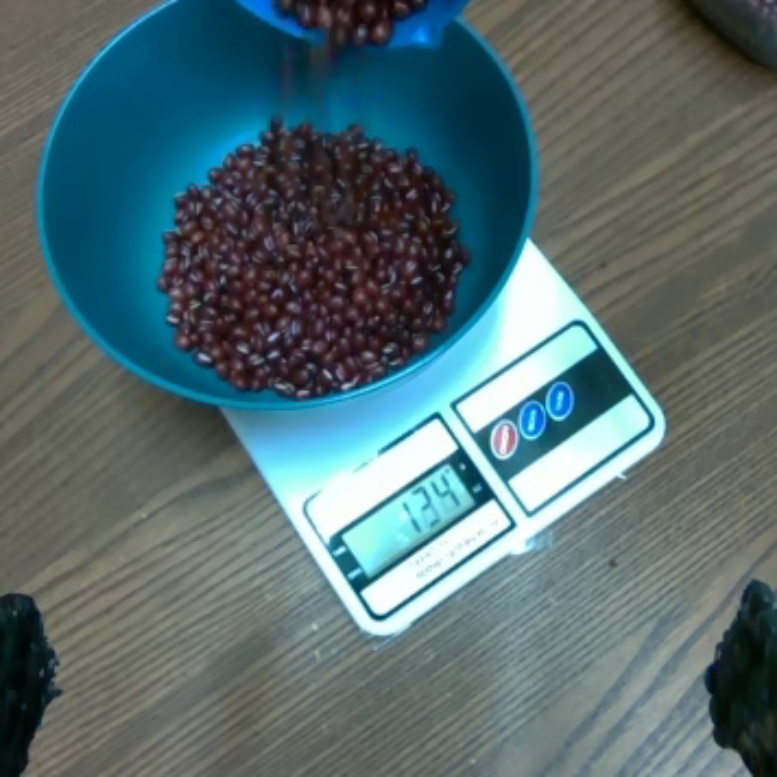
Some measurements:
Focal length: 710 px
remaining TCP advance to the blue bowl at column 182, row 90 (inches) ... 9.3
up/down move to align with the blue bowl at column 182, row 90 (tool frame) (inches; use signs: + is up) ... +2.1
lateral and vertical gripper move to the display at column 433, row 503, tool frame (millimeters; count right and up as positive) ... [+15, -98]
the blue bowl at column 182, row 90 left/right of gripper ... left
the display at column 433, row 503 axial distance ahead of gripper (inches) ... 6.6
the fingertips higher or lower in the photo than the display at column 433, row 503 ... lower
